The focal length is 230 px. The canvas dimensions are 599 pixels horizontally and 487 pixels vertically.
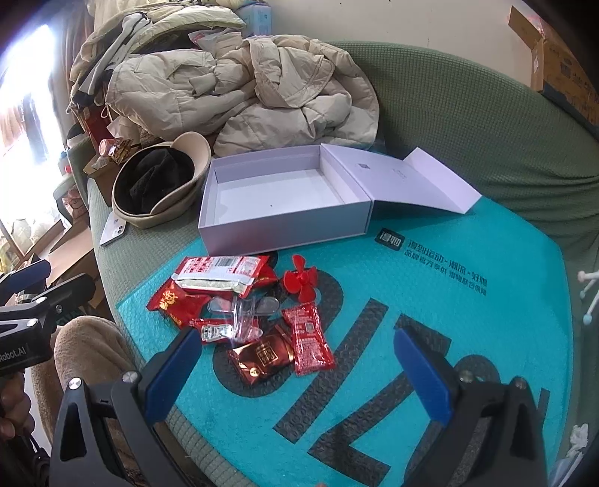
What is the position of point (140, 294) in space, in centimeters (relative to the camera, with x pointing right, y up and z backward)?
(-21.8, -4.8, -26.4)

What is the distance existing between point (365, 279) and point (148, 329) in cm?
27.3

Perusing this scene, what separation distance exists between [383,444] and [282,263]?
0.237 metres

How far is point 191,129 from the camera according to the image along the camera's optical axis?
0.462 metres

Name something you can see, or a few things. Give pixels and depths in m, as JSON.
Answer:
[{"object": "teal padded mailer", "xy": [468, 299], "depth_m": 0.231}]

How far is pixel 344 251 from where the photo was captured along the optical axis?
301 mm

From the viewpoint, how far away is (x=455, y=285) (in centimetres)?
24.8

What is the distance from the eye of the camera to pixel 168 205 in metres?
0.360

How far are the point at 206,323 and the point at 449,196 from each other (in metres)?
0.473

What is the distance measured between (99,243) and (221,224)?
36.8 centimetres

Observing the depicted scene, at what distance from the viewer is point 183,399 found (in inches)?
7.00

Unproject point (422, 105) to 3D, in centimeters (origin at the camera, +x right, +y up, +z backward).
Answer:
(30.5, 37.6, -40.3)

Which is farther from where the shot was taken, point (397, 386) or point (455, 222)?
point (455, 222)

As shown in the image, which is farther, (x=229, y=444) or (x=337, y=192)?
(x=337, y=192)

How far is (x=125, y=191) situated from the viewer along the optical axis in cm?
37.7

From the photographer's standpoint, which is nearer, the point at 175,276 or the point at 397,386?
the point at 397,386

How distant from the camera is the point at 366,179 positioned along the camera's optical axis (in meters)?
0.321

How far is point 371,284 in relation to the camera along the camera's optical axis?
0.858 feet
